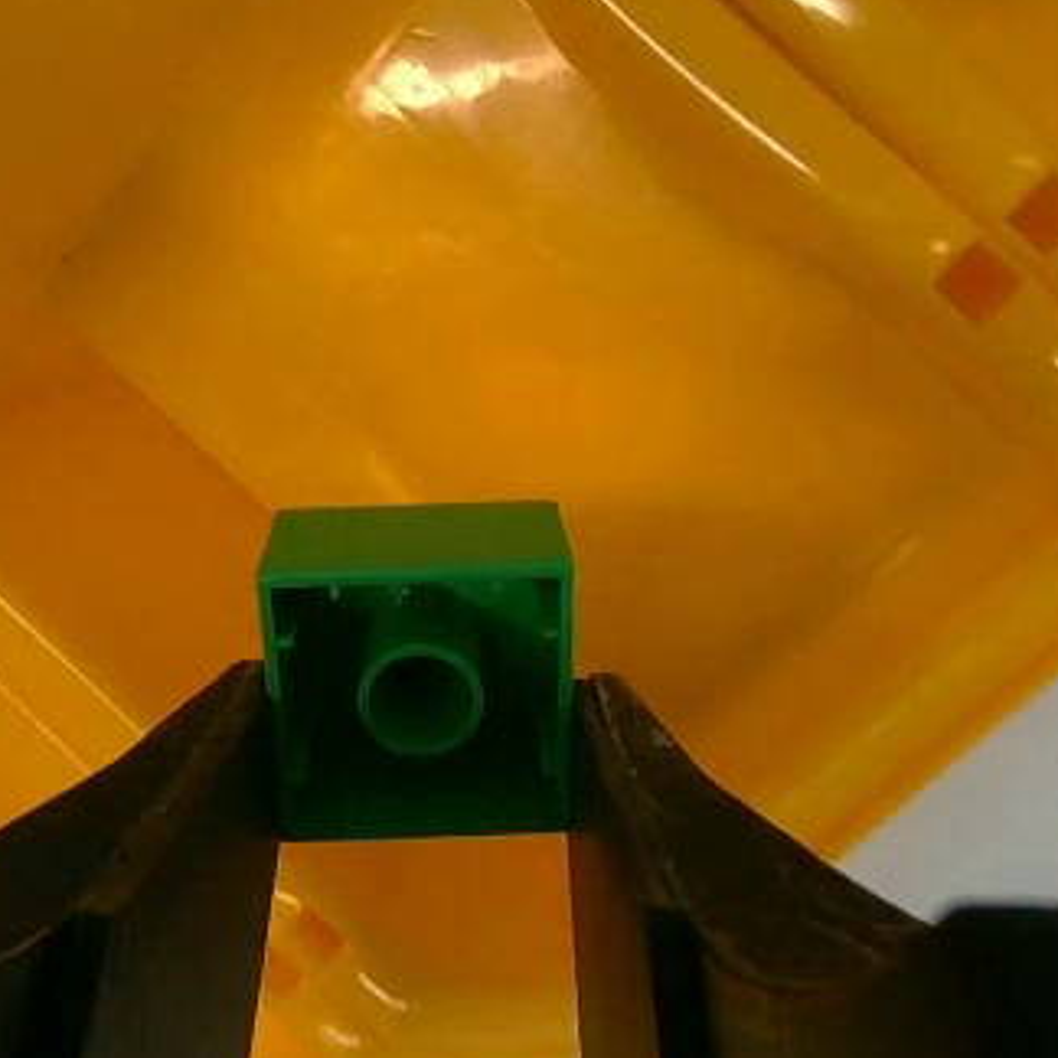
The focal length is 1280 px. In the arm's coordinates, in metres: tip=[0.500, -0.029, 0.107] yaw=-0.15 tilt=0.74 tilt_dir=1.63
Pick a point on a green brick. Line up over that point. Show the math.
Green brick: pixel (419, 625)
Spot straight below the gripper: (420, 694)
Error right in the picture ≈ 0.003 m
Error up in the picture ≈ 0.012 m
Picture right, in the arm's axes = (cos(yaw), sin(yaw)) = (cos(-0.15), sin(-0.15)) = (0.989, -0.149)
Picture up, in the arm's axes = (-sin(yaw), cos(yaw)) = (0.149, 0.989)
Move = error right × picture right + error up × picture up = 0.003 × (0.989, -0.149) + 0.012 × (0.149, 0.989) = (0.005, 0.011) m
Target = tip + move = (0.500, -0.029) + (0.005, 0.011) = (0.505, -0.018) m
Length of the move = √(0.005² + 0.011²) = 0.012 m
Already lined up (within 0.02 m)? 0.012 < 0.02, so yes
